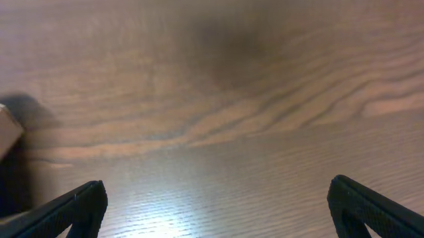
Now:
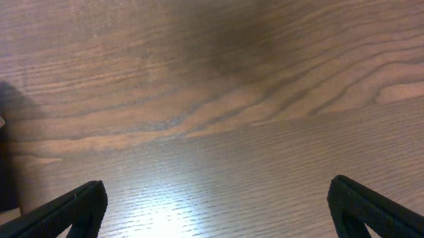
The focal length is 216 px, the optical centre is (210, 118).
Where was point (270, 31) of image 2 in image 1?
[265, 51]
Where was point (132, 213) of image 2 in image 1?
[137, 217]
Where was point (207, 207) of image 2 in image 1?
[206, 212]
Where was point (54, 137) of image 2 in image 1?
[67, 145]
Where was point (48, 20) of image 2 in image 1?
[67, 39]
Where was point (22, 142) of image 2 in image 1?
[38, 149]
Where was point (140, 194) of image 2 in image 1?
[144, 199]
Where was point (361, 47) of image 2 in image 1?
[347, 67]
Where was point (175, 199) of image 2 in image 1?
[177, 204]
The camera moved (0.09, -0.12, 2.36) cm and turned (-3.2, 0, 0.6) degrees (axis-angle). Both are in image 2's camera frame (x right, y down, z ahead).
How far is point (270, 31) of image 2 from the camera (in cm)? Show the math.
Match in image 1: (265, 51)
Lens distortion: small
Corrected for the turn = (265, 51) rotated by (3.2, 0, -0.6) degrees = (265, 37)
Parallax in y = 37 - 31 = 6 px, too small to triangulate
Estimated depth ~ 24.4 cm
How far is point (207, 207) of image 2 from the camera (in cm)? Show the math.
Match in image 1: (206, 212)
Lens distortion: small
Corrected for the turn = (206, 212) rotated by (3.2, 0, -0.6) degrees = (207, 198)
Parallax in y = 198 - 207 = -9 px, too small to triangulate
Estimated depth ~ 23.9 cm
